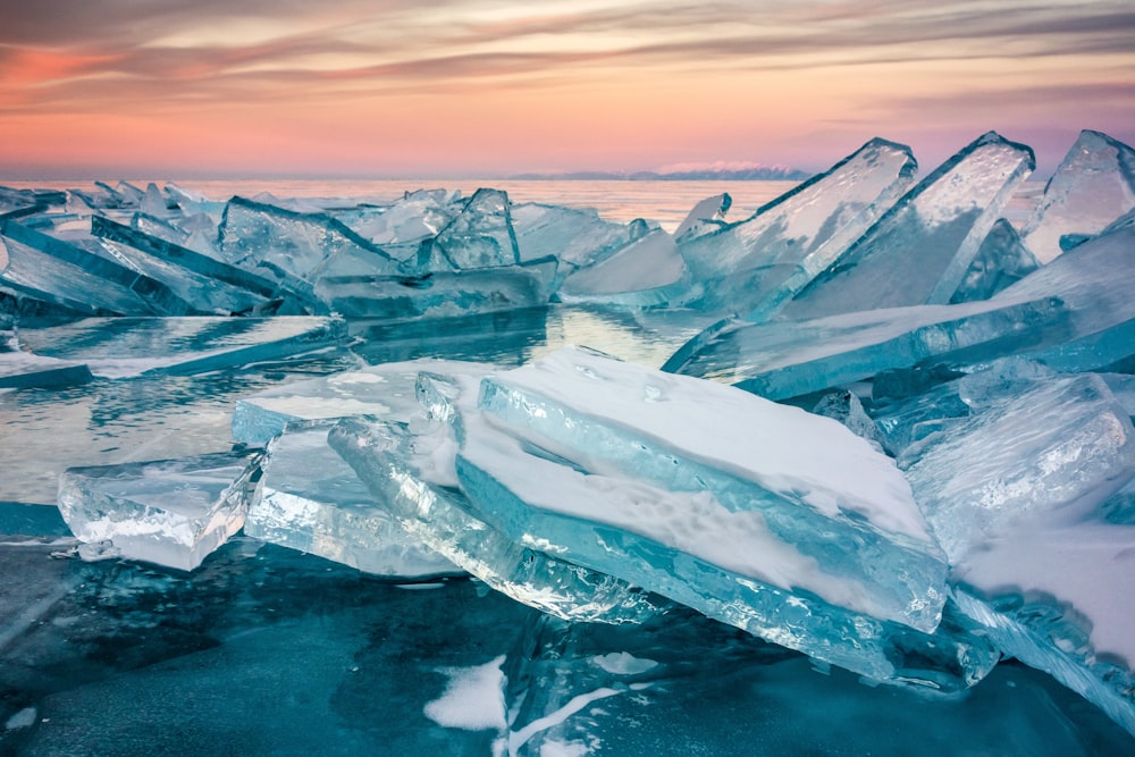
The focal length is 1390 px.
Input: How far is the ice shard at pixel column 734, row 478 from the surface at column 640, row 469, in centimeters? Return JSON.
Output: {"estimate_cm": 23.9}
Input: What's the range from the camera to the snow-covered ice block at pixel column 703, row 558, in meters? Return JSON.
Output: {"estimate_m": 3.063}
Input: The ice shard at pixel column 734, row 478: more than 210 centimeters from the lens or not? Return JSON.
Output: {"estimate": true}
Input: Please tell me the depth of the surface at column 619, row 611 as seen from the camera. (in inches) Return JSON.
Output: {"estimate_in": 129.7}
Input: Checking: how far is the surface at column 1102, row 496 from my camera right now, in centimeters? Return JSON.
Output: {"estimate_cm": 340.0}
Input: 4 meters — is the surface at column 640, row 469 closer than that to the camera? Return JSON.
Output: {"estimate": true}
